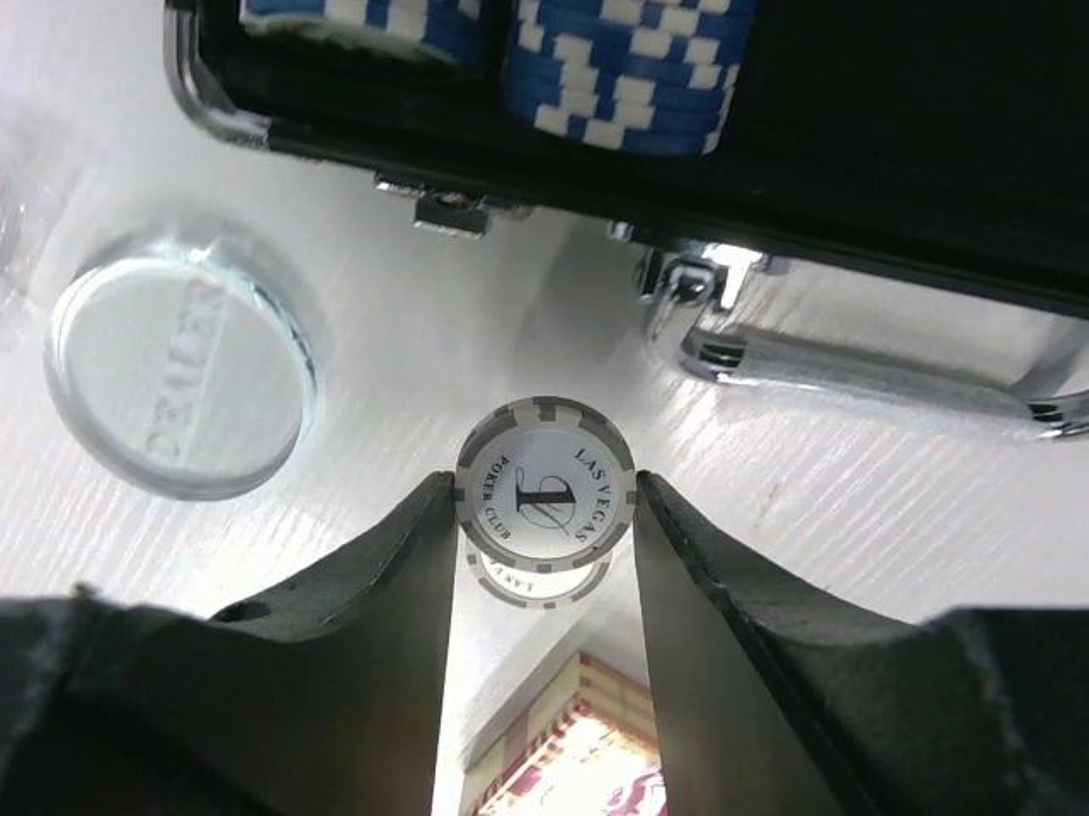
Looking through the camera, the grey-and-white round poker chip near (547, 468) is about 14cm away.
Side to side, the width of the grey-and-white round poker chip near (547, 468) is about 4cm.
